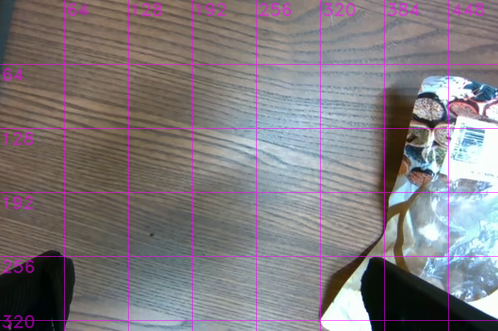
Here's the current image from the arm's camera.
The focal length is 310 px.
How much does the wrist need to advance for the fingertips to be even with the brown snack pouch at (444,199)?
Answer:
11.9 cm
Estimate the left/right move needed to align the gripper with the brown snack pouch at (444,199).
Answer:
Right: 17.1 cm
